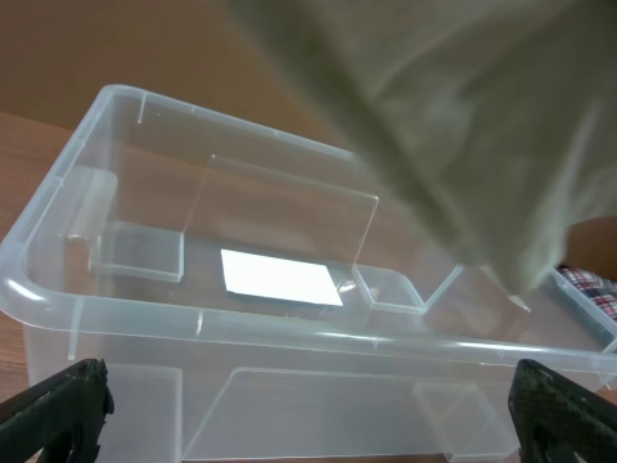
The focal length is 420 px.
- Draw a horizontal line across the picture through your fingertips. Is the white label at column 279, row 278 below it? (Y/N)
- N
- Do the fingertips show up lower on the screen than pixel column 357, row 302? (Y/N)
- Y
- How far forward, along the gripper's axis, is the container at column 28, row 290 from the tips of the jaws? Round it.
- 5 centimeters
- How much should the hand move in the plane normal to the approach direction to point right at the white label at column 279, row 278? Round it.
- Left by 3 centimeters; down by 16 centimeters
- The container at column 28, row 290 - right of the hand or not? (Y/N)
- N
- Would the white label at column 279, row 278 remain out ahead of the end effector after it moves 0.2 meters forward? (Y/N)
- Y
